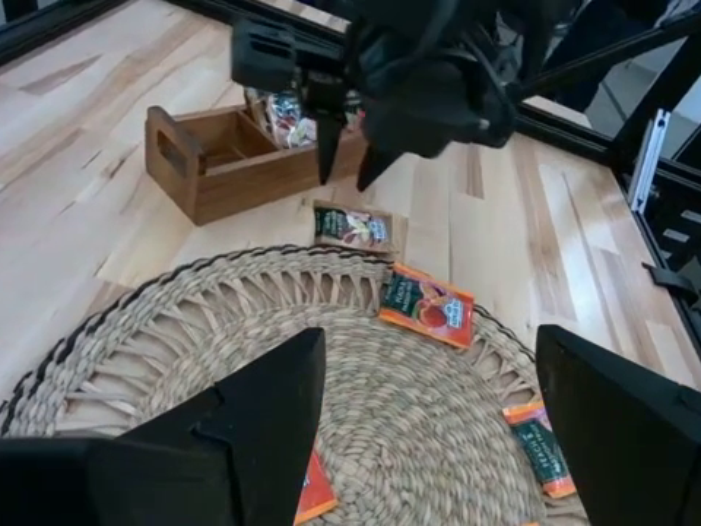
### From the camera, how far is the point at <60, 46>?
51.1 cm

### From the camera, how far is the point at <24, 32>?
48.3 cm

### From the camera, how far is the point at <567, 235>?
53.5 cm

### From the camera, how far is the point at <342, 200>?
46.0 cm

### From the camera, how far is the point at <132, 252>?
35.0 cm

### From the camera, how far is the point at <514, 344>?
38.1 cm

